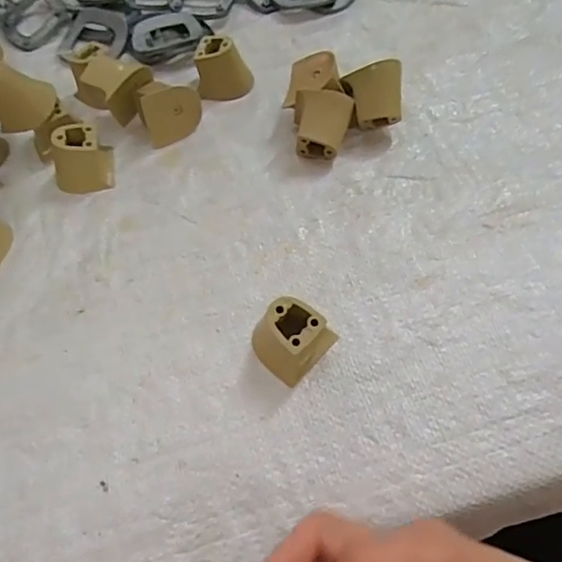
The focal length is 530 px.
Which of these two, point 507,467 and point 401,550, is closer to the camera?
point 401,550

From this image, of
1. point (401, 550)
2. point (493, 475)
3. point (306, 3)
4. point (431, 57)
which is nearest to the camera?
point (401, 550)

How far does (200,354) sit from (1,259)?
0.169 m

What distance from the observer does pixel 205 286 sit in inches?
14.05

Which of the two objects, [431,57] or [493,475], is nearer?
[493,475]

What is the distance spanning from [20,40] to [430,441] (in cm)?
49.7

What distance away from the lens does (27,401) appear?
323 mm

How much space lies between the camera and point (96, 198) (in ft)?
1.311

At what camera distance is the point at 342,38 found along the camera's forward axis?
0.469m

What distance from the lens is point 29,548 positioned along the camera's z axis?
0.281m

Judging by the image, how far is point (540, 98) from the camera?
1.380 feet

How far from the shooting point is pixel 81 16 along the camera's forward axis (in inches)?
19.64

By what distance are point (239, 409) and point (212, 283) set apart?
3.49 inches

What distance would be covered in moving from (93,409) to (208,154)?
207 mm

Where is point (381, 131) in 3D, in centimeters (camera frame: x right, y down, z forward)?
(7.8, -11.6, 41.3)

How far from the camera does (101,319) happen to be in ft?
1.152

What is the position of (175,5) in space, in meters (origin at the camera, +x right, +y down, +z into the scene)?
(-0.097, -0.255, 0.494)

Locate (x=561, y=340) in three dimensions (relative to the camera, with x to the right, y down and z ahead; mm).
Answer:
(168, 36, 320)

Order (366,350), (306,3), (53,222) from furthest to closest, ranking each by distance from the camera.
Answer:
(306,3) → (53,222) → (366,350)

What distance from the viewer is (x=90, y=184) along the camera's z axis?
402mm

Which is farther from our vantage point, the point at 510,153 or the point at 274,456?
the point at 510,153

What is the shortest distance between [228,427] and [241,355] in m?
0.045
